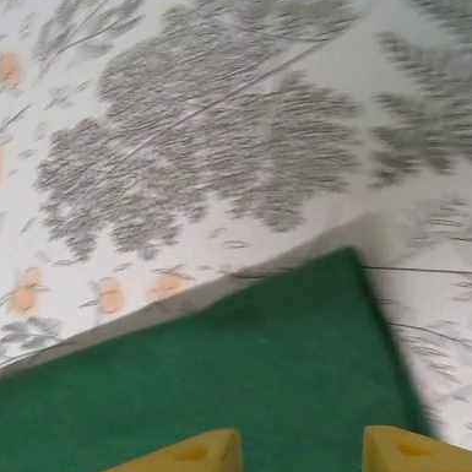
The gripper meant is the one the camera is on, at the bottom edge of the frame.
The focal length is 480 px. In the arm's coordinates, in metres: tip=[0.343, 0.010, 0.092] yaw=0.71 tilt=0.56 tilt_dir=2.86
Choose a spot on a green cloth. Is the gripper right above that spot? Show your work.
Green cloth: at (291, 362)
Going straight down, the gripper lands at: (372, 373)
Error right in the image ≈ -0.029 m
Error up in the image ≈ 0.003 m
Image right, in the arm's axes = (cos(yaw), sin(yaw)) = (cos(0.71), sin(0.71)) = (0.758, 0.652)
Image up, in the arm's axes = (-sin(yaw), cos(yaw)) = (-0.652, 0.758)
Move = error right × image right + error up × image up = -0.029 × (0.758, 0.652) + 0.003 × (-0.652, 0.758) = (-0.024, -0.017) m
Target = tip + move = (0.343, 0.010) + (-0.024, -0.017) = (0.319, -0.007) m
Length of the move = √((-0.024)² + (-0.017)²) = 0.029 m
Lined up (within 0.02 m)? 0.029 ≥ 0.02, so no
